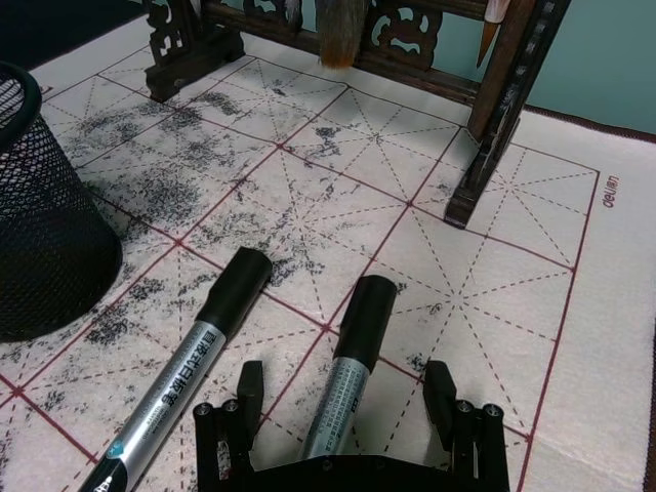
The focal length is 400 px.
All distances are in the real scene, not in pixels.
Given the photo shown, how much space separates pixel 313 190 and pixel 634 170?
0.222m

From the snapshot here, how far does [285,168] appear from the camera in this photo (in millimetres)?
273

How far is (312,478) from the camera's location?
10.7 cm

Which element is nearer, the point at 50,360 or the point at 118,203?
the point at 50,360

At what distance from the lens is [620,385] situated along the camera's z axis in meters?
0.182

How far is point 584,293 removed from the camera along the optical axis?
0.702 ft

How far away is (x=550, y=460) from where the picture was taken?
0.535 ft

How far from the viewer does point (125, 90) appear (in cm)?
33.0

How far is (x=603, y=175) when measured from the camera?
0.272 meters

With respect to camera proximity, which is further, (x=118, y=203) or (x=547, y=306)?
(x=118, y=203)

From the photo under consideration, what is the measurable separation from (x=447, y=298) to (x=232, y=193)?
0.147 m

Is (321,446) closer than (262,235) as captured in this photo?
Yes

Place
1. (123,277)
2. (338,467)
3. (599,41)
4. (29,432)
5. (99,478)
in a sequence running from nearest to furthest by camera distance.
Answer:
1. (338,467)
2. (99,478)
3. (29,432)
4. (123,277)
5. (599,41)

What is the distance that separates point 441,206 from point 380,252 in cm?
5.6

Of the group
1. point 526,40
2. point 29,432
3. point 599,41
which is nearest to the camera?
point 29,432

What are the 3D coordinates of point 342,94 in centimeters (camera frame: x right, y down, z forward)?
(1.2, -12.6, 33.3)

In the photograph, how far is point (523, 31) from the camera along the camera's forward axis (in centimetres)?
19.3

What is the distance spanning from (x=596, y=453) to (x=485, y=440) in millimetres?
71

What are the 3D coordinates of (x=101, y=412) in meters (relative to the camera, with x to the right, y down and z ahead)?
(-0.099, 0.072, 0.174)

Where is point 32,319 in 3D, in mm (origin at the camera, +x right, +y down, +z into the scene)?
(-138, 34, 185)

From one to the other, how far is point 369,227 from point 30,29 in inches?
15.95

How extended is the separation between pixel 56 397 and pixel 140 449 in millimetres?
56

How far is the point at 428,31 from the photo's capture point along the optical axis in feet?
0.745
